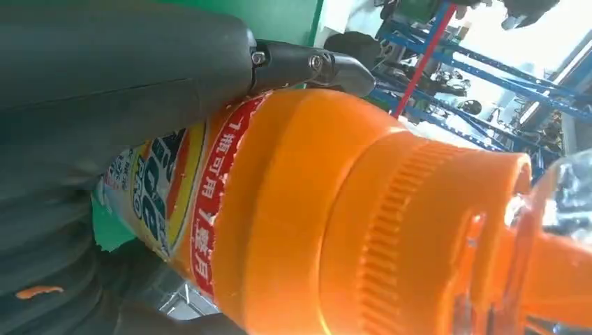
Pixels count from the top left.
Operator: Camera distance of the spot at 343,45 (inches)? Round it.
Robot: 33 in.
